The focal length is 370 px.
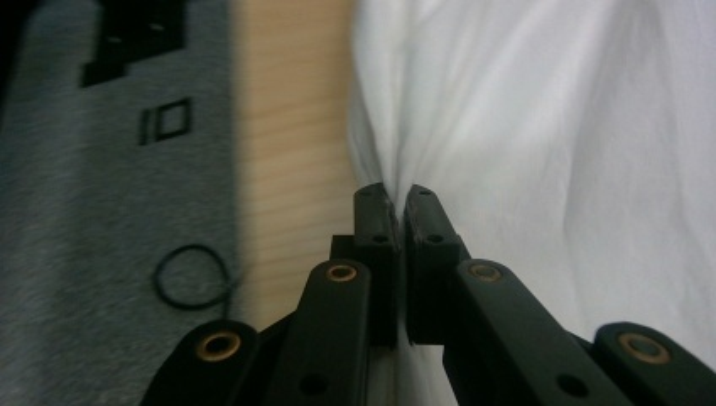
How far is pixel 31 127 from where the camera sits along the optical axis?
3.587 feet

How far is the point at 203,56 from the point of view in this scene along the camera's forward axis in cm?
109.4

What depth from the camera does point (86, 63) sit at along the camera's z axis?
46.22 inches

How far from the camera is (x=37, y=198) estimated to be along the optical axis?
0.975 meters

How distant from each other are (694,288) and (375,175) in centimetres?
10.4

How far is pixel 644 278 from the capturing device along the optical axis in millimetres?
117

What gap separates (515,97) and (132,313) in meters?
0.903

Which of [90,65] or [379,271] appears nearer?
[379,271]

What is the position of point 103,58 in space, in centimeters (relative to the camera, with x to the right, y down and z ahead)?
(-81.8, -46.6, 116.9)

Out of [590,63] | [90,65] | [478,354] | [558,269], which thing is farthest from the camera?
[90,65]

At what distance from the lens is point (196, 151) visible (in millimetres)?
951

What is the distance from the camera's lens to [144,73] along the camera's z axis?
1.107 meters

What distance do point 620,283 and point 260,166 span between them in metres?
0.135

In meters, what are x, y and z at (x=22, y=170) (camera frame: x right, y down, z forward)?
(-0.948, -0.095, 1.029)

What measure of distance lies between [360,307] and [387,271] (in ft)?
0.058

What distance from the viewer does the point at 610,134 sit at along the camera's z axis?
0.453ft

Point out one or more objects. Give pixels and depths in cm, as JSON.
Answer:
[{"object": "white cloth", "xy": [547, 153], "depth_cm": 13.7}]

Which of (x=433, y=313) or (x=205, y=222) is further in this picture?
(x=205, y=222)
